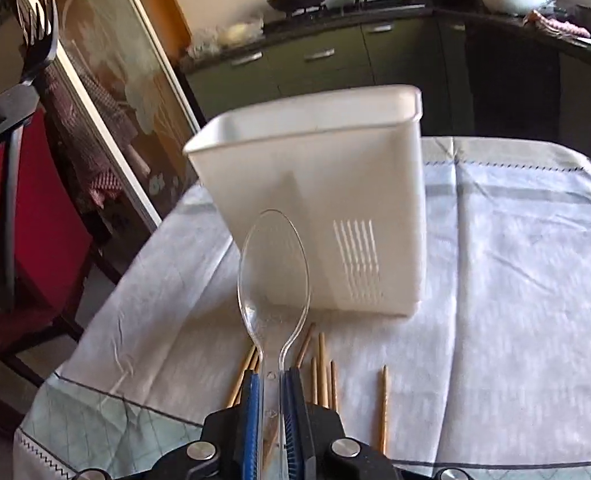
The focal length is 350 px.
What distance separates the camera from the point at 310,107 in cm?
22.8

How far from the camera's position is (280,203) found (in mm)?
217

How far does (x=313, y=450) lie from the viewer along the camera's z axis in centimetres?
7.1

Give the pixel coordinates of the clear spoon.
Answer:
(272, 286)

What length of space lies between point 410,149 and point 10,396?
217.0 cm

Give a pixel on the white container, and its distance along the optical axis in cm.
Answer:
[320,194], 20.3 cm

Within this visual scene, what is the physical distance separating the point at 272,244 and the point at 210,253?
10.19 inches

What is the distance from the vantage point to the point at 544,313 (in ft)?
0.730

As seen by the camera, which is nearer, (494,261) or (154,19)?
(494,261)

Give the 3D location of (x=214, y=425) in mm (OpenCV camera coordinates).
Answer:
(-21, 49, 83)

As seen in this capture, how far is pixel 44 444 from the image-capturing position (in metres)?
0.238

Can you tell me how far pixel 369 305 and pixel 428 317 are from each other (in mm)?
48

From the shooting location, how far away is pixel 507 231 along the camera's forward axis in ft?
0.974

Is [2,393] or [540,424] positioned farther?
[2,393]

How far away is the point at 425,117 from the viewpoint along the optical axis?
5.730 feet

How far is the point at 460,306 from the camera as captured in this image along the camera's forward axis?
25.2 centimetres

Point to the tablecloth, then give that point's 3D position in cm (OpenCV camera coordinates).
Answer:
(526, 292), at (19.0, 3.4, 24.2)

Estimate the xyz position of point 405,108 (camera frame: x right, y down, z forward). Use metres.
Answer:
(0.066, -0.081, 0.195)

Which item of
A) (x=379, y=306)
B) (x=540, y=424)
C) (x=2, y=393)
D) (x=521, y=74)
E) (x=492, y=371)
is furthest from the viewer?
(x=2, y=393)

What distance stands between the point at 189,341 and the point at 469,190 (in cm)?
33.1
